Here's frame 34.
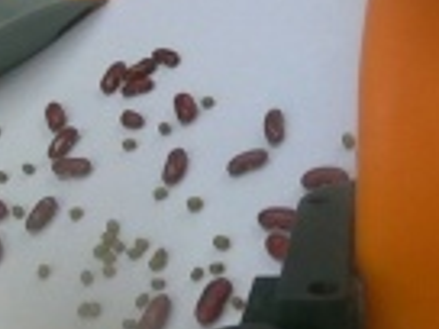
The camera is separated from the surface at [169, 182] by 283 mm.
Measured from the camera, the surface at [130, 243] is 273 mm away.
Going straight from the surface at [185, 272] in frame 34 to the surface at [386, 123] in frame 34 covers 183 mm.
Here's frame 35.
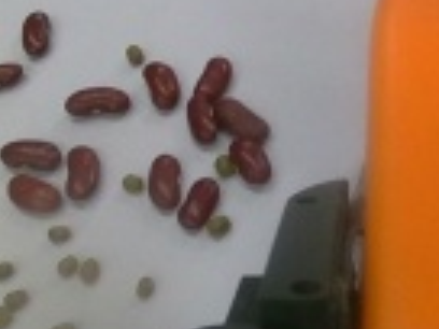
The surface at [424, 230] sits 82 mm from the camera.
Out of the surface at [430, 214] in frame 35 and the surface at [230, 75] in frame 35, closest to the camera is the surface at [430, 214] in frame 35.
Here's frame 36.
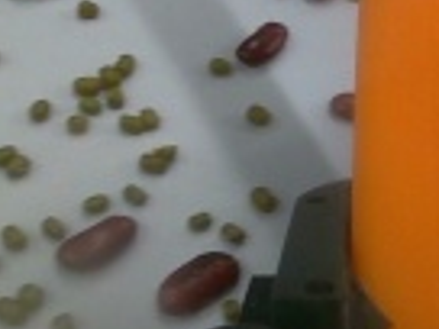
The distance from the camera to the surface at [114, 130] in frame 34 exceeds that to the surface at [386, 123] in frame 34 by 236 mm.
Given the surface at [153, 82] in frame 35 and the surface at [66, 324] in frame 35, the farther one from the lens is the surface at [153, 82] in frame 35.
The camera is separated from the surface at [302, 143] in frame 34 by 273 mm.
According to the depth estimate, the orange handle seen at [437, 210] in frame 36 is 79 mm from the camera.
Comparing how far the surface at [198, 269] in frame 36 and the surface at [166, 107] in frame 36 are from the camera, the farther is the surface at [166, 107] in frame 36.
